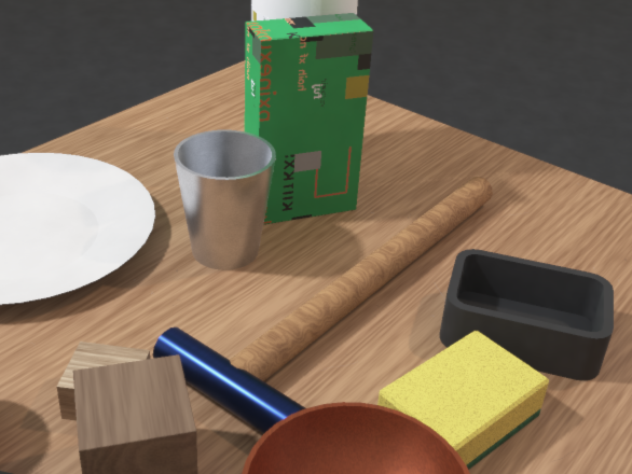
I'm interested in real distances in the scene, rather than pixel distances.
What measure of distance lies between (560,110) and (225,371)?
2368 millimetres

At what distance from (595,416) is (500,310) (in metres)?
0.109

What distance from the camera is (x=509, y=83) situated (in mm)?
2849

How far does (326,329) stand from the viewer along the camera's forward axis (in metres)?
0.594

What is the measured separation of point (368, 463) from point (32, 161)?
0.425 metres

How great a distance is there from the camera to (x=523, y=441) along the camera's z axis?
0.535m

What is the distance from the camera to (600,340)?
562 millimetres

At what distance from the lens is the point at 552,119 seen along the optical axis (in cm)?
264.4

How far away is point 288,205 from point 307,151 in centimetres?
5.1

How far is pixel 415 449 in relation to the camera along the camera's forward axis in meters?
0.493

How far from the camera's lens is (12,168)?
742mm

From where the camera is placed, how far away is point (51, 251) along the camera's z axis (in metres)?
0.661

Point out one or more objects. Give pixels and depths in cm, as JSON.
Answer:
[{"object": "hammer", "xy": [311, 319], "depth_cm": 58.2}, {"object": "box", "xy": [308, 109], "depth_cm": 66.7}, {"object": "plate", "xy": [13, 228], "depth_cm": 68.3}, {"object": "sponge", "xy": [470, 395], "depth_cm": 51.9}]

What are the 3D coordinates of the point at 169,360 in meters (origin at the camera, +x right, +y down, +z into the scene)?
(-0.084, 0.071, 0.490)

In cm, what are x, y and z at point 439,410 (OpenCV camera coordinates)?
(7.3, 10.3, 50.7)
